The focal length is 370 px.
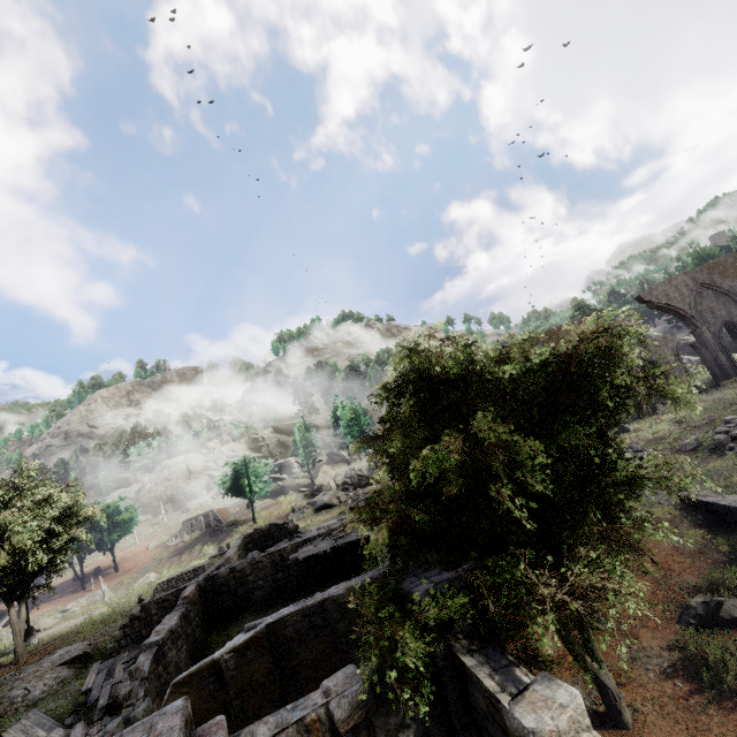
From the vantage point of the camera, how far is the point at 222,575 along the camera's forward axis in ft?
64.4

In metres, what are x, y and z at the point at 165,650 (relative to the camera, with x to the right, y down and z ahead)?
(-7.97, 11.04, 14.45)

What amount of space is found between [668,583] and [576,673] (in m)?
4.89

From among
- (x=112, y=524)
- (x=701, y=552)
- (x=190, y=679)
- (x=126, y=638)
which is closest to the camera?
(x=190, y=679)

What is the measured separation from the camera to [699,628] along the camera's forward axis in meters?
9.45

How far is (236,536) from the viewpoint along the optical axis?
45.2 meters

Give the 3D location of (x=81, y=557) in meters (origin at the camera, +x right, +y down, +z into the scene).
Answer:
(-36.74, 24.23, 47.12)

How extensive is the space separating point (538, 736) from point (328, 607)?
814 centimetres

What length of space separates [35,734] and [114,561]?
139 ft

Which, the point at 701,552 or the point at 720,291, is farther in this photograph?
the point at 720,291

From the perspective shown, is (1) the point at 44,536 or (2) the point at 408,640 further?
(1) the point at 44,536

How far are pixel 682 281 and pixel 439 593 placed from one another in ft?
129

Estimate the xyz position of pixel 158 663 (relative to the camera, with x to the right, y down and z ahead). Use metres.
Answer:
(-7.86, 11.04, 13.77)

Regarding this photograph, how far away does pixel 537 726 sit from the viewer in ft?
14.5

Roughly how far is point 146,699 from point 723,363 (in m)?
43.0

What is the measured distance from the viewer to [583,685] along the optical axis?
9.84 metres

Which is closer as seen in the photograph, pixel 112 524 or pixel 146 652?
pixel 146 652

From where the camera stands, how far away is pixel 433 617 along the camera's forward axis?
584cm

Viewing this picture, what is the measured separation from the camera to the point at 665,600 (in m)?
11.6

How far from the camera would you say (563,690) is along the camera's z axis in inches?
187

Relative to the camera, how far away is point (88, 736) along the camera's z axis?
12367 millimetres

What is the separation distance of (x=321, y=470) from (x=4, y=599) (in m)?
37.4

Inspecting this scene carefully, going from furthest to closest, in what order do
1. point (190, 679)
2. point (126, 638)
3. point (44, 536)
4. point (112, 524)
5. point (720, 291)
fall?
point (112, 524)
point (720, 291)
point (44, 536)
point (126, 638)
point (190, 679)
